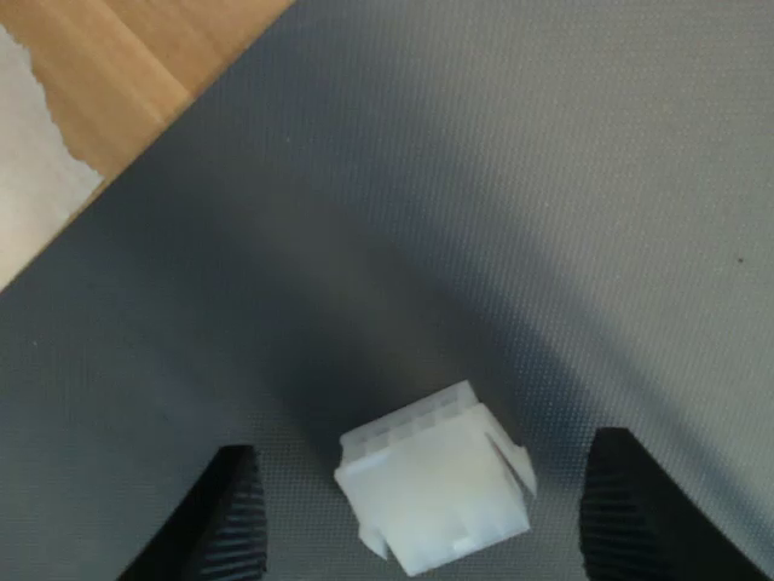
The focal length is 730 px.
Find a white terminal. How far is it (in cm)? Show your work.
Location: (435, 489)
Opposite edges: (356, 515), (518, 446)
Span in the image = sqrt((518 - 356)^2 + (515 - 446)^2) = 176 px
Real span ≈ 2.9 cm
Distance from the camera = focal length * real span / span in the image = 730 * 2.9 / 176 = 12.0 cm
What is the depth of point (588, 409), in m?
0.124
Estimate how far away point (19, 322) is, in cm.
12.3
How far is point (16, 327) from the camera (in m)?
0.123
